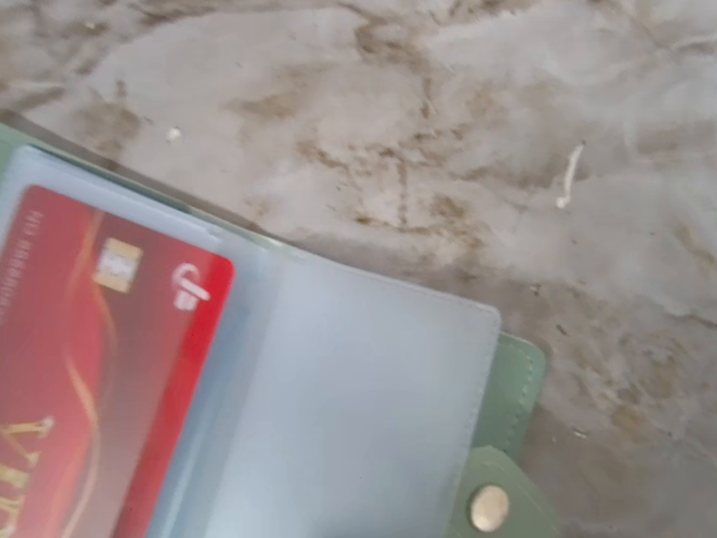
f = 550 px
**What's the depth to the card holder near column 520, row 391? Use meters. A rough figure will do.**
0.15 m

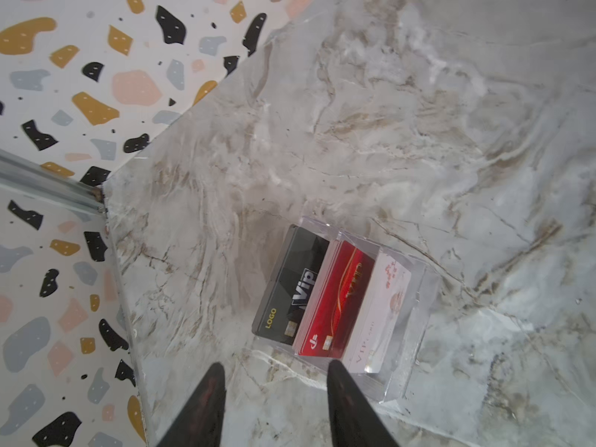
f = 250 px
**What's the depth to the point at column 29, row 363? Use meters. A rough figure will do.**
0.25 m

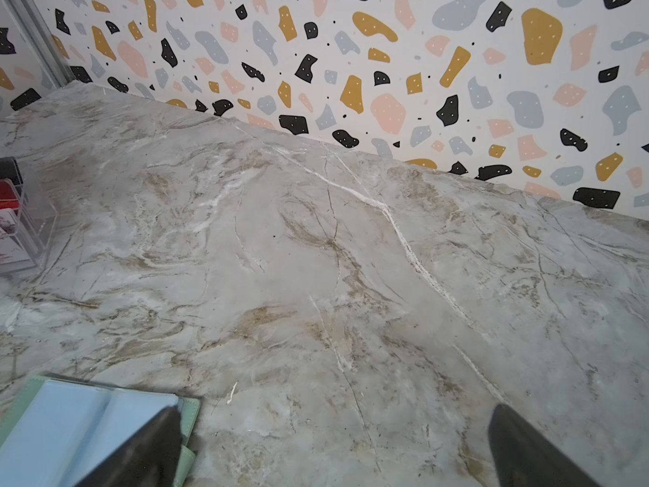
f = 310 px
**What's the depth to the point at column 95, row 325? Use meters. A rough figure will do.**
0.33 m

